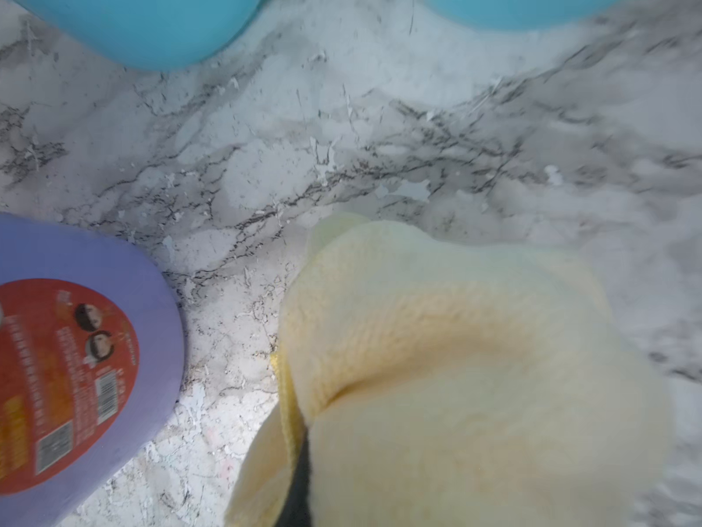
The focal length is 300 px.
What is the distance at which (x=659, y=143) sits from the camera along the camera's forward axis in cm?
16.5

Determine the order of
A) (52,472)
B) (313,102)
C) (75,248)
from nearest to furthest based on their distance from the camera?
(52,472), (75,248), (313,102)

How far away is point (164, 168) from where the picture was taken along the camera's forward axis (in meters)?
0.199

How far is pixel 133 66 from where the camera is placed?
18.2cm

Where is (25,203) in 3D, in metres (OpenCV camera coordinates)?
(-0.265, -0.046, 0.217)

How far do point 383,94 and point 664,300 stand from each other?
0.181 meters

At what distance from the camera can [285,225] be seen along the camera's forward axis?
0.188 metres

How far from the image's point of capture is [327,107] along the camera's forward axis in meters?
0.184

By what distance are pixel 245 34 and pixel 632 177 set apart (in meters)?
0.241

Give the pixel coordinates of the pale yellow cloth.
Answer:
(451, 364)

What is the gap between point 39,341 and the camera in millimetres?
107

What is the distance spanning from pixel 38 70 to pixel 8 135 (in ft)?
0.187

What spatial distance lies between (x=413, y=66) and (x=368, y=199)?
0.077 meters

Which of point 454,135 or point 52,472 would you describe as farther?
point 454,135

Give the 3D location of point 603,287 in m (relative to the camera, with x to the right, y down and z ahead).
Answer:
(0.133, 0.012, 0.168)

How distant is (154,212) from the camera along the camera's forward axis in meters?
0.200

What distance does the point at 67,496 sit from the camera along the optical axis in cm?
11.8

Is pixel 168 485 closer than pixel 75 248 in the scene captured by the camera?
No
